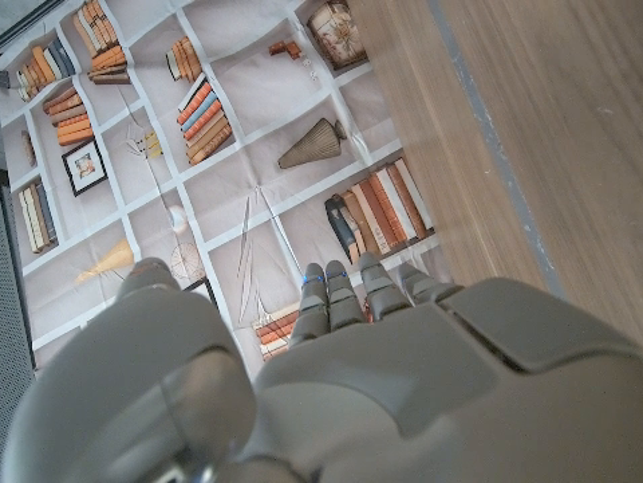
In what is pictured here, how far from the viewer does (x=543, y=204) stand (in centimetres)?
23.3

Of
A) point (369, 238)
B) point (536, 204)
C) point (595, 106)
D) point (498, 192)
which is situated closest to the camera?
point (595, 106)

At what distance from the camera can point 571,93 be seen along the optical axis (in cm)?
17.9

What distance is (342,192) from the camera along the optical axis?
548mm

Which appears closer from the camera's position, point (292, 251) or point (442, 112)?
point (442, 112)

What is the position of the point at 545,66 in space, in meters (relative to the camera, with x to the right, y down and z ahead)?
(0.134, -0.096, 0.189)

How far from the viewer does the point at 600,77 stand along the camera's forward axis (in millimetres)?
160

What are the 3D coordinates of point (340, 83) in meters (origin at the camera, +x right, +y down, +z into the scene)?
(0.034, -0.270, 0.568)

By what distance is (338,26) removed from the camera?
587 millimetres

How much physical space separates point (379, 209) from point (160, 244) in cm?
43.7

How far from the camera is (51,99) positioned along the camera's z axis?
69.7 centimetres

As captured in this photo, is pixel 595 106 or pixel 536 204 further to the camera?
pixel 536 204

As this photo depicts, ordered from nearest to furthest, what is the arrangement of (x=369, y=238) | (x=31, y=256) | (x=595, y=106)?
(x=595, y=106) < (x=369, y=238) < (x=31, y=256)

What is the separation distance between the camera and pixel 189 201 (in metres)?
0.591

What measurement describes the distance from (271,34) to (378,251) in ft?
1.510

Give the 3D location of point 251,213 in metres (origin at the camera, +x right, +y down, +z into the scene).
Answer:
(-0.136, -0.048, 0.567)

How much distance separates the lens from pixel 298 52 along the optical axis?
591 mm

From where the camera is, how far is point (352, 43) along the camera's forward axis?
57.8 cm

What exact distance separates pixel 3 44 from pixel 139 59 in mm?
456

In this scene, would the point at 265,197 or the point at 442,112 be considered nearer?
the point at 442,112

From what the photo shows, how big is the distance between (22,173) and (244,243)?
60.1 centimetres

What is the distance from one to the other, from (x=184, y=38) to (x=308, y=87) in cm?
32.5

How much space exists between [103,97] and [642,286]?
899mm
